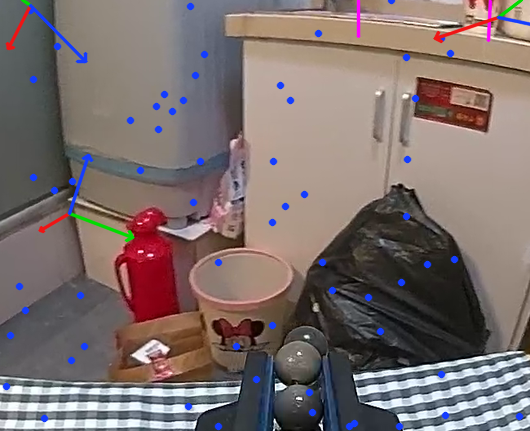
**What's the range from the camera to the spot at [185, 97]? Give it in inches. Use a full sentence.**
The spot at [185, 97] sits 44.0 inches from the camera.

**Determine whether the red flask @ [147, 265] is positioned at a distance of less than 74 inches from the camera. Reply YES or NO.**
YES

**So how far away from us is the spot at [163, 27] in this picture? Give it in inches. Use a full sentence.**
The spot at [163, 27] sits 40.8 inches from the camera.

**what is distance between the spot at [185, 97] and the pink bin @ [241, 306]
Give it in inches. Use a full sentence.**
The distance of the spot at [185, 97] from the pink bin @ [241, 306] is about 19.0 inches.

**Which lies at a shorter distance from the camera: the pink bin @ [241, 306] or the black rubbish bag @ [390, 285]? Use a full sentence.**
The pink bin @ [241, 306] and the black rubbish bag @ [390, 285] differ in depth, and the closer of them is the black rubbish bag.

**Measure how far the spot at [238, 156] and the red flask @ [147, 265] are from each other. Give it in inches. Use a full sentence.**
The 3D distance between the spot at [238, 156] and the red flask @ [147, 265] comes to 12.9 inches.

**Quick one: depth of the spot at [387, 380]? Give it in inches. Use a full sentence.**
In this image, the depth of the spot at [387, 380] is roughly 18.2 inches.

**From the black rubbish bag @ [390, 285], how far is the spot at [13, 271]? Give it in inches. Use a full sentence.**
As the crow flies, the black rubbish bag @ [390, 285] to the spot at [13, 271] is 41.9 inches.

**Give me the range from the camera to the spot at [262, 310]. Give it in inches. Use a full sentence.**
Relative to the camera, the spot at [262, 310] sits at a depth of 43.0 inches.

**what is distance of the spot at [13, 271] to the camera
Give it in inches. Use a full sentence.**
Looking through the camera, the spot at [13, 271] is about 52.9 inches away.

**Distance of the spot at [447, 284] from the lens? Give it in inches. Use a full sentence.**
The spot at [447, 284] sits 34.6 inches from the camera.

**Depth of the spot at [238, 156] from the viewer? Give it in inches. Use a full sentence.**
The distance between the lens and the spot at [238, 156] is 45.8 inches.

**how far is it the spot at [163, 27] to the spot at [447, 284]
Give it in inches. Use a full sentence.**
The distance separating the spot at [163, 27] and the spot at [447, 284] is roughly 31.2 inches.

